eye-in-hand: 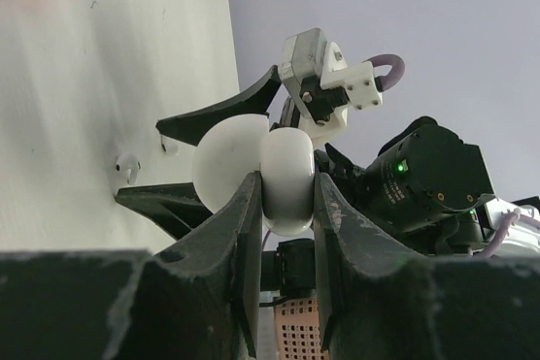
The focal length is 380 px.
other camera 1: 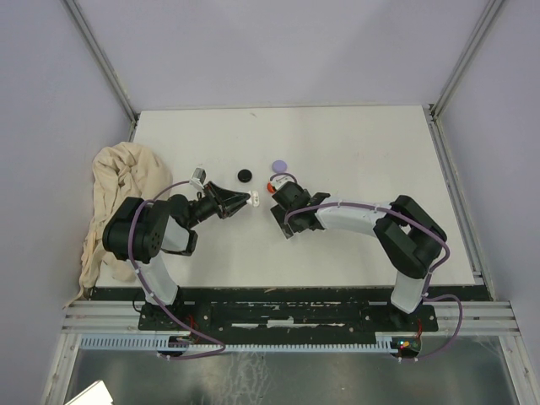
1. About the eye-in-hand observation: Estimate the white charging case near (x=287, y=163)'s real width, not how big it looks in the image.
0.7 in
